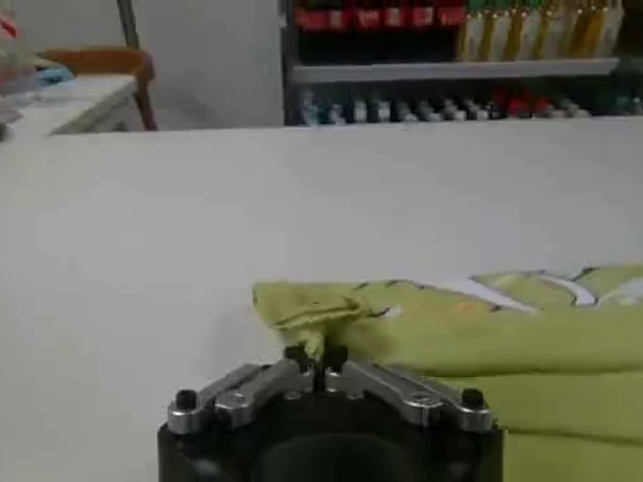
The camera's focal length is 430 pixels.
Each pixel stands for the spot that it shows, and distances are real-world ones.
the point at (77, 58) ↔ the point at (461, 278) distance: 164.5 centimeters
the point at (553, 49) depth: 123.5 centimeters
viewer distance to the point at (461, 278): 30.6 centimeters
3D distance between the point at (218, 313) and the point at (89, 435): 10.0 centimeters
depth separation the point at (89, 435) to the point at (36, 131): 39.3 centimeters
